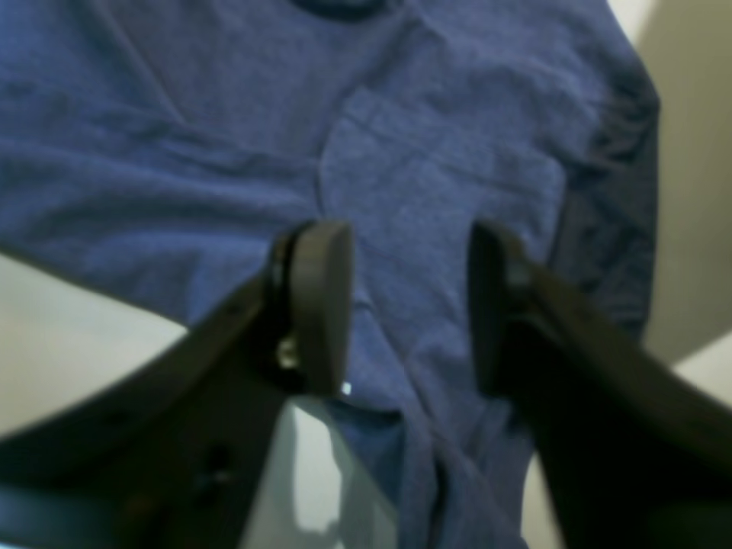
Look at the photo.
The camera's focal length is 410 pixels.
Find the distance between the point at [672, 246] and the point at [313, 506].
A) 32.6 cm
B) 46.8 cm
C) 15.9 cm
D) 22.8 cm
D) 22.8 cm

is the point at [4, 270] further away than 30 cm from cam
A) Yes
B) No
B) No

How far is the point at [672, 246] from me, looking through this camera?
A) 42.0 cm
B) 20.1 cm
B) 20.1 cm

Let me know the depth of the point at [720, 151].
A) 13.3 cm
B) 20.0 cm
B) 20.0 cm

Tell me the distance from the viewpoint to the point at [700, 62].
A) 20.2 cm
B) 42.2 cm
A) 20.2 cm

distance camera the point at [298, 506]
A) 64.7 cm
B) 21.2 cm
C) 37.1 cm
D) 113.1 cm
B) 21.2 cm

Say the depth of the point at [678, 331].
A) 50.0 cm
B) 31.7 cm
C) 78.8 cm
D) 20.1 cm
D) 20.1 cm

